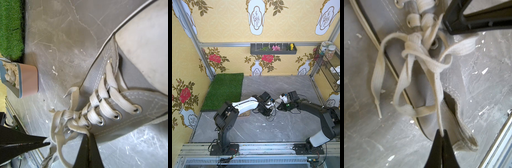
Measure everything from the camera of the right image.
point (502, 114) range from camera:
19.9 centimetres
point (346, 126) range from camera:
12.0 centimetres
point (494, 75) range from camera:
17.1 centimetres
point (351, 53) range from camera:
10.9 centimetres
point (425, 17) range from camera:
7.1 centimetres
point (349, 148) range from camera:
12.5 centimetres
